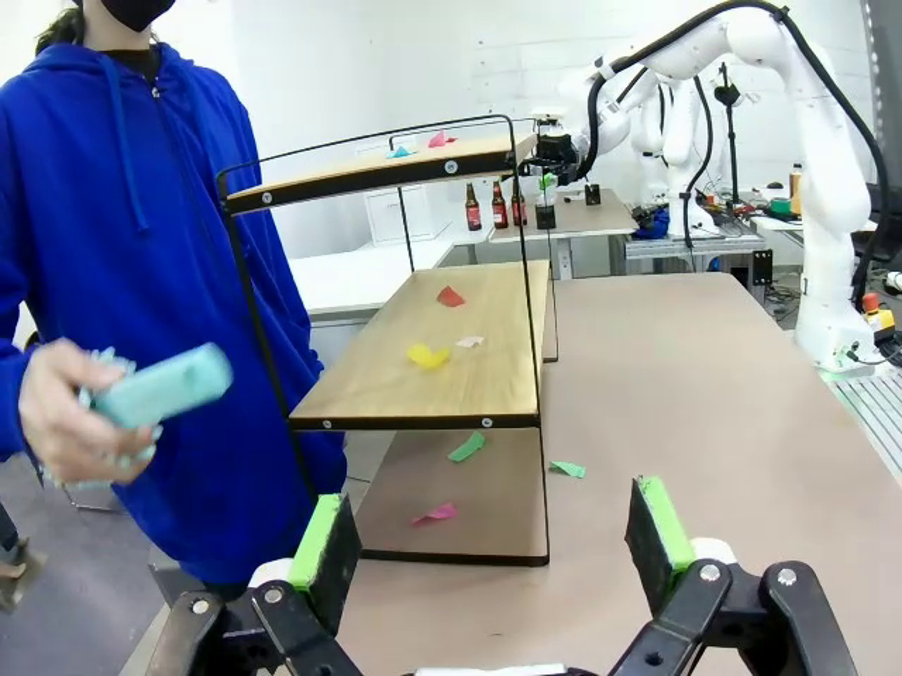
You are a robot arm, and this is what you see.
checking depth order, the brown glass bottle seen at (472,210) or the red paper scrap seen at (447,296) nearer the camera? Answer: red paper scrap
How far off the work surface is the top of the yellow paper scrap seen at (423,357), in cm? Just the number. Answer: 17.0
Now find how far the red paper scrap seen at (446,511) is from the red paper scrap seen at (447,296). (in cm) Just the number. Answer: 24.7
